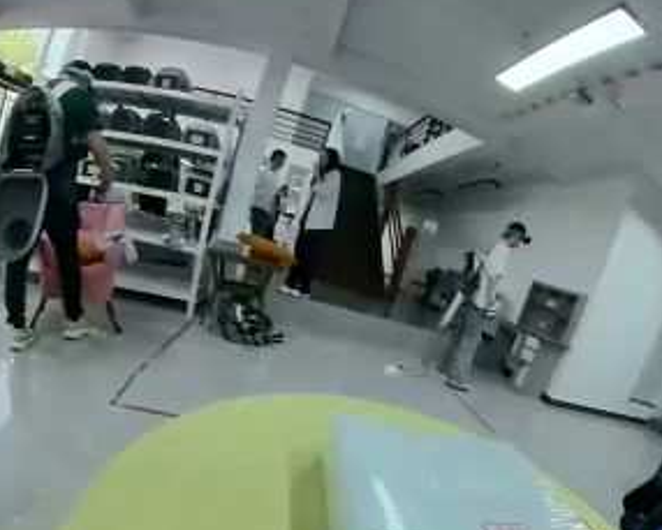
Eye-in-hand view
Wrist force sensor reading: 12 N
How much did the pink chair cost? The photo can't show what the chair cost, so I can't tell.
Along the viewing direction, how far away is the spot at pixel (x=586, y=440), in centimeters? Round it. 239cm
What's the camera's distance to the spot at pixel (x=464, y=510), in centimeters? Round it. 21cm
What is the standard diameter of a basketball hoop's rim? 18 inches (about 46 cm)
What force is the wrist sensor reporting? 12 N
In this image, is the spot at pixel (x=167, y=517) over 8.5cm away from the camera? yes
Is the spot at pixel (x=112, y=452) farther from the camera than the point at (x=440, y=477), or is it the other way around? the spot at pixel (x=112, y=452)
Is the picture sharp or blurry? It is rather blurry, with soft edges and little fine detail.
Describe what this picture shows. A tilted view of a large indoor room with several people standing around, white shelves holding dark items, a pink chair, a staircase, and a yellow surface with a pale plastic-looking item on it in the foreground.
